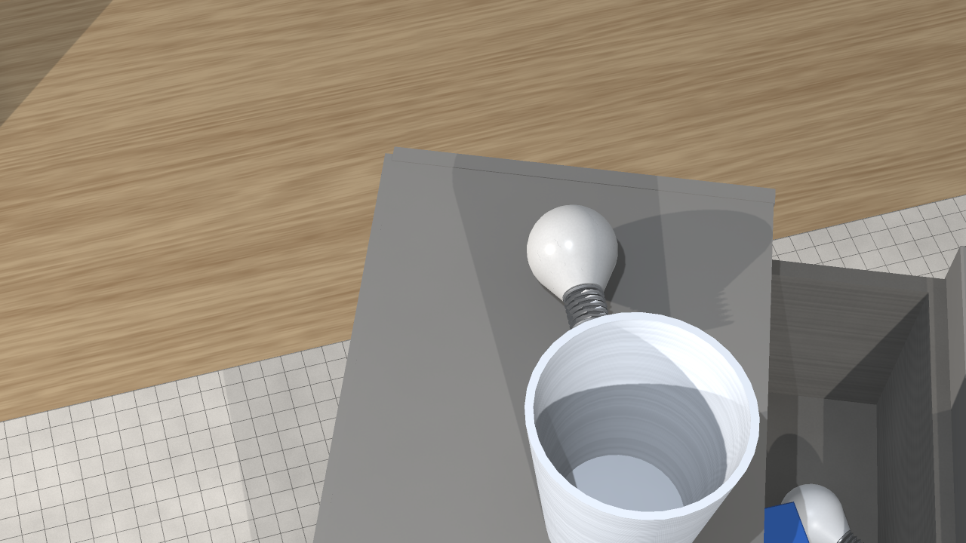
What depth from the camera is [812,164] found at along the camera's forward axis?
2.36 meters

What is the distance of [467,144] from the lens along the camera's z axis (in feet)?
7.74

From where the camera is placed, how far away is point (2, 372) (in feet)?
7.03

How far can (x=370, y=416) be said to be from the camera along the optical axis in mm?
680

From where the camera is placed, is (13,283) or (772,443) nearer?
(772,443)

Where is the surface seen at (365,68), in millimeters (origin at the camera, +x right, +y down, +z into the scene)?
(-167, -289, 2427)

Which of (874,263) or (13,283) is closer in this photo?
(874,263)

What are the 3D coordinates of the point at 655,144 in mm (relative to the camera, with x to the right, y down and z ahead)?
(239, -176, 2368)

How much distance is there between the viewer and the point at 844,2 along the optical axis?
2521 mm

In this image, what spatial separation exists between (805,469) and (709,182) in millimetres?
168

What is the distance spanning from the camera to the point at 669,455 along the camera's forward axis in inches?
25.87

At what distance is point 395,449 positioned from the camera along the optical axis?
26.49 inches

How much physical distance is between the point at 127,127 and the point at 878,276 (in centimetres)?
173.8

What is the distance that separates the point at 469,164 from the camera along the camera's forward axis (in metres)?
0.75

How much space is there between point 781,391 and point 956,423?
0.464 feet

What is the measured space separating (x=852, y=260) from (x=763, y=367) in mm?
578

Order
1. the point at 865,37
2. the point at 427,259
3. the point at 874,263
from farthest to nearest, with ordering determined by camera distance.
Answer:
the point at 865,37 > the point at 874,263 > the point at 427,259

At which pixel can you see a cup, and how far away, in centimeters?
(637,430), 65.6 centimeters
